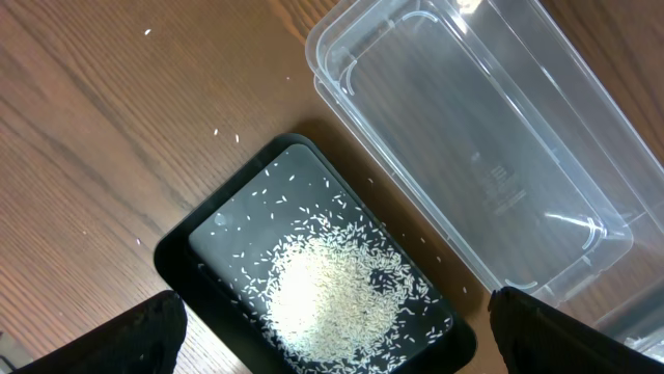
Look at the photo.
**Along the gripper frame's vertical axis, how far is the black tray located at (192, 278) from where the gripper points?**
down by 16.1 centimeters

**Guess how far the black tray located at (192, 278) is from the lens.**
around 34.1 centimeters

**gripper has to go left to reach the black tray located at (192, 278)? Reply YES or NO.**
YES

